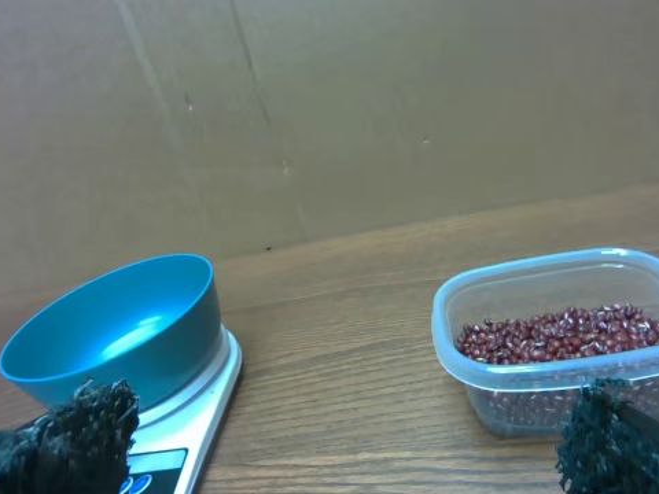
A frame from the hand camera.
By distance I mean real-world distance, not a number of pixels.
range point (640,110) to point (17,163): 83.2 centimetres
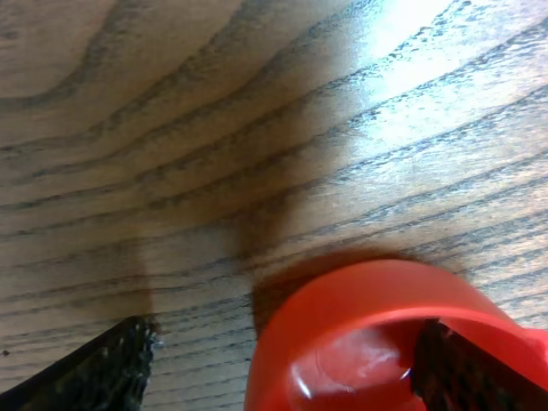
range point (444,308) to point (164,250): 6.4 centimetres
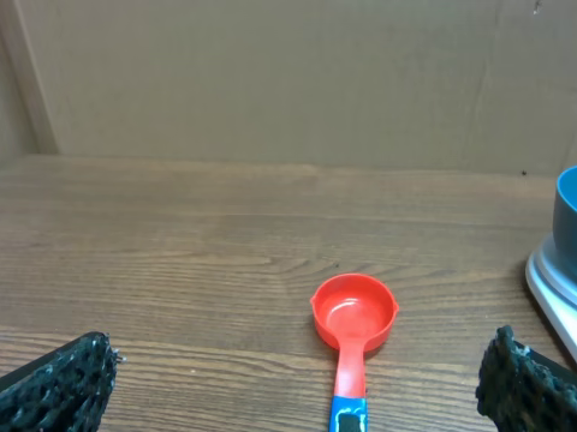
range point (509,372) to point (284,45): 52.4 centimetres
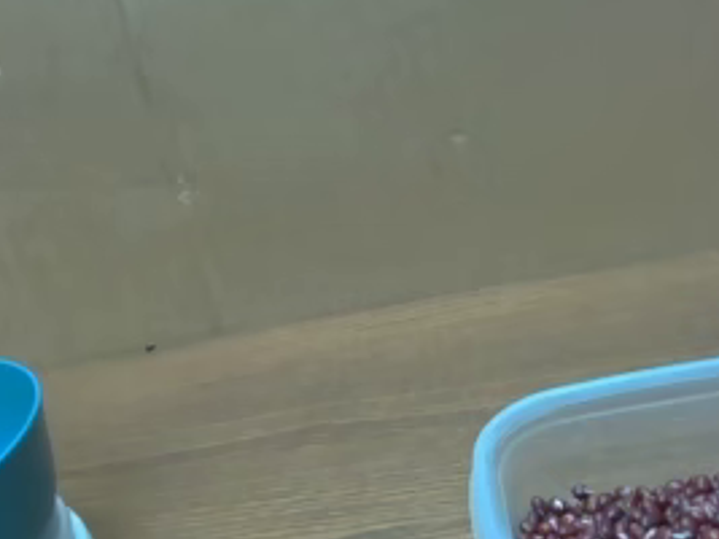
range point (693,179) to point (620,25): 11.1 centimetres
